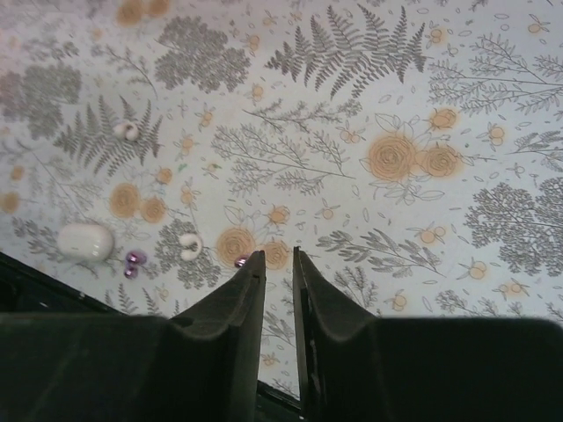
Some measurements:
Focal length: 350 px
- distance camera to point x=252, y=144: 354 millimeters
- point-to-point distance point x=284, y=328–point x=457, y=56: 295 millimeters
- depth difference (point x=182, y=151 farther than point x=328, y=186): 49 millimeters
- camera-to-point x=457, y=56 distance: 310 millimeters
